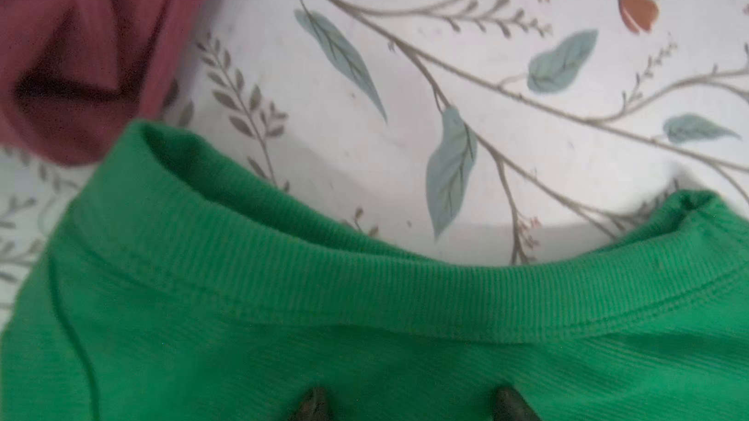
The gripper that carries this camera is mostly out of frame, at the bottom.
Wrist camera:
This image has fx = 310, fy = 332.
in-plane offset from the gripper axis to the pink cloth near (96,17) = Left: 7.6cm, then up: 9.8cm
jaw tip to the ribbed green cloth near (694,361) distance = 9.3cm
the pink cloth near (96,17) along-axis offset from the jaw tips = 2.8cm
